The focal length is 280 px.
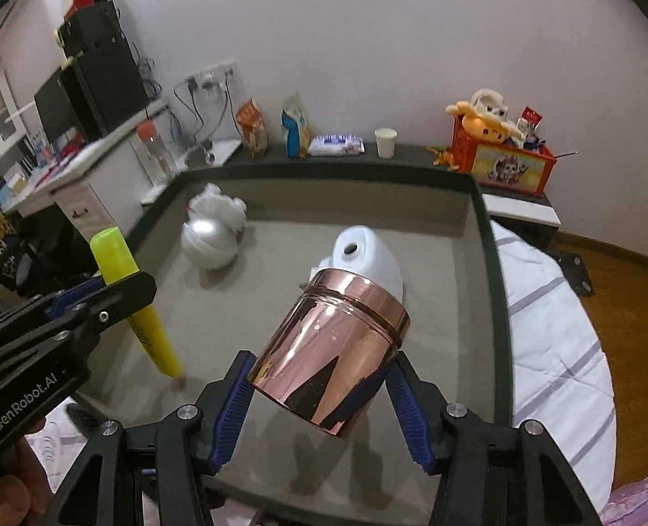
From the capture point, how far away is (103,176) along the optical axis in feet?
2.31

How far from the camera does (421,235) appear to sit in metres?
0.23

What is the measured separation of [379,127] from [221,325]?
97.5cm

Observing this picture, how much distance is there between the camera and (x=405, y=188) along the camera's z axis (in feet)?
0.72

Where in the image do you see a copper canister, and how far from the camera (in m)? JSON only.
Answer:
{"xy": [329, 353], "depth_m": 0.085}

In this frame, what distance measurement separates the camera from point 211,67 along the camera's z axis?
82.1 centimetres

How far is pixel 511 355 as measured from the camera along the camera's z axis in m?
0.10

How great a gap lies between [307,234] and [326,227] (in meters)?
0.02

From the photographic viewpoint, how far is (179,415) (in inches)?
2.58

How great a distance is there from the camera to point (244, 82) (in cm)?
87.3

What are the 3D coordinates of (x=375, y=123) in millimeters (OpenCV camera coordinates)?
(188, -516, 938)

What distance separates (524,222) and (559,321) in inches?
27.79

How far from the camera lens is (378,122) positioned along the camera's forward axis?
3.063ft

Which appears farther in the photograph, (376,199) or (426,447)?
(376,199)

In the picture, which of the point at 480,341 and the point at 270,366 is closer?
the point at 270,366

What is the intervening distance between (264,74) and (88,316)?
3.441 feet

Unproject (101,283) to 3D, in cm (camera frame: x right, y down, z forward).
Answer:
(-12.7, 0.8, 12.5)

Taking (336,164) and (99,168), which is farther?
(99,168)
